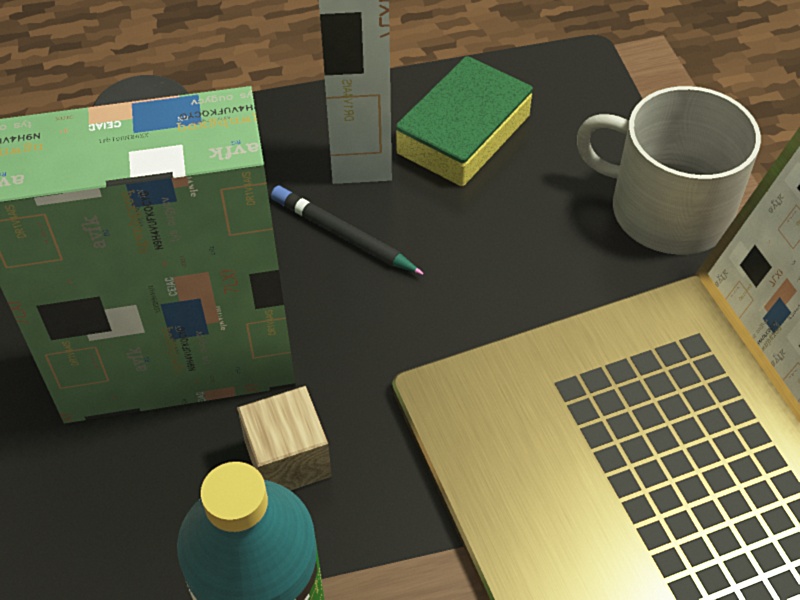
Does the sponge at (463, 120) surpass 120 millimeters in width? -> no
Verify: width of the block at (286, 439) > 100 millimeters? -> no
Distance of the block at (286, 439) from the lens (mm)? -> approx. 706 millimeters
